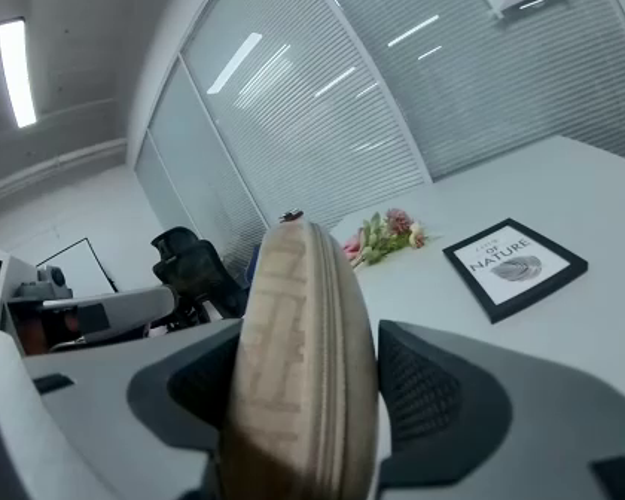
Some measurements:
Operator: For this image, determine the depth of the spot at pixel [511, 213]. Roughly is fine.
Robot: 0.37 m
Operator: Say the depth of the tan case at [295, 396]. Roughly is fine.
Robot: 0.08 m
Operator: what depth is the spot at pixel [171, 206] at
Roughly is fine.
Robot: 2.37 m
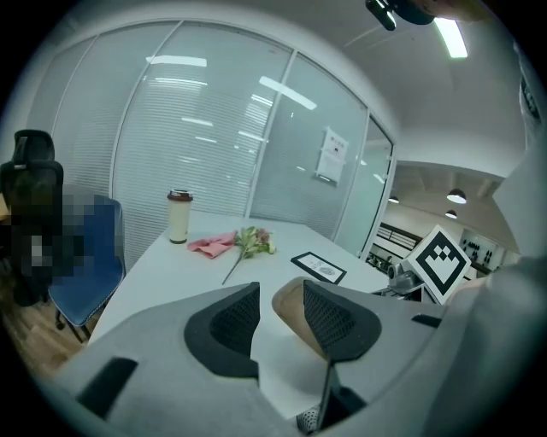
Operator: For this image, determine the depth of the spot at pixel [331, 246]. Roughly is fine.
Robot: 0.79 m
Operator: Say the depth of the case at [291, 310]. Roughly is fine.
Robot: 0.14 m
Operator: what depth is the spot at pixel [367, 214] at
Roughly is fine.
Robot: 1.70 m
